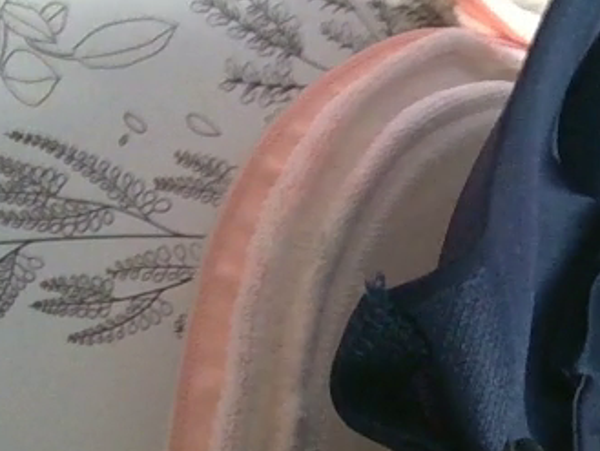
Of the point at 482,8 and the point at 86,291, nearest the camera position is the point at 86,291.
Judging by eye, the point at 2,168 is 0.142 meters from the camera.
From the viewpoint of this photo, the point at 10,388 is 0.137 meters away.
